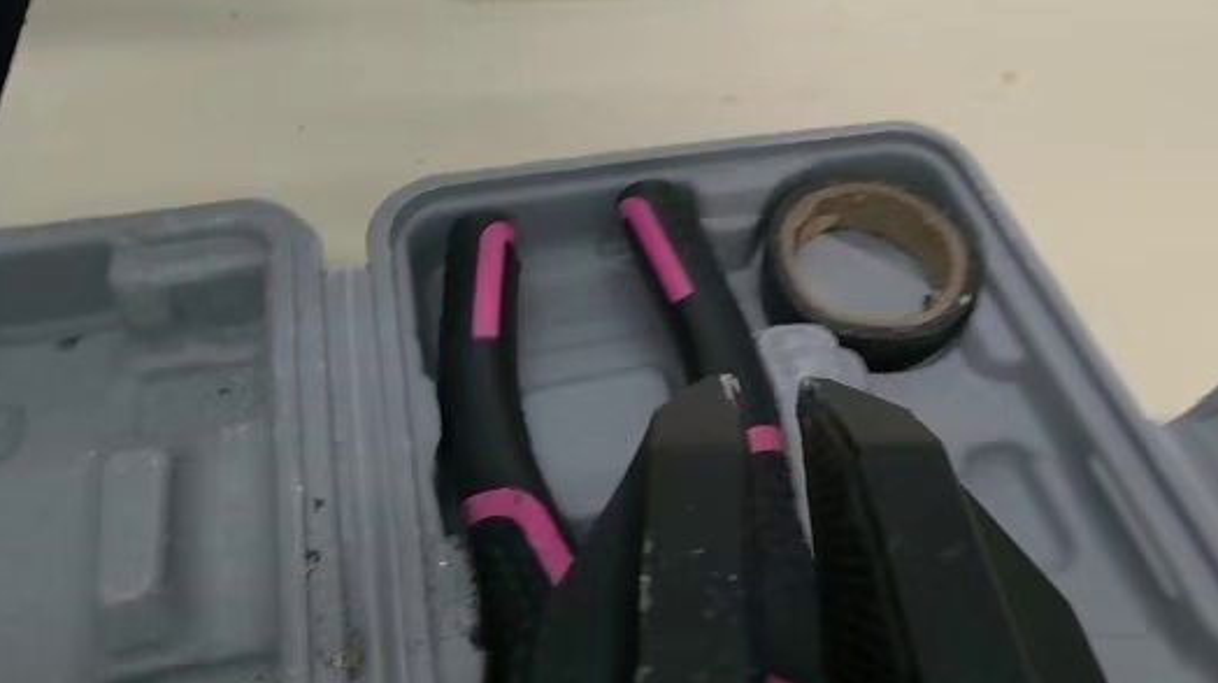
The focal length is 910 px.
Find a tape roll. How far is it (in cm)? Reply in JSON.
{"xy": [889, 212], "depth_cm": 18.3}
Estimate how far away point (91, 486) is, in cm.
13.8
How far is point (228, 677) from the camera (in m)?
0.121
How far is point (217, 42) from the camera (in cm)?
21.3
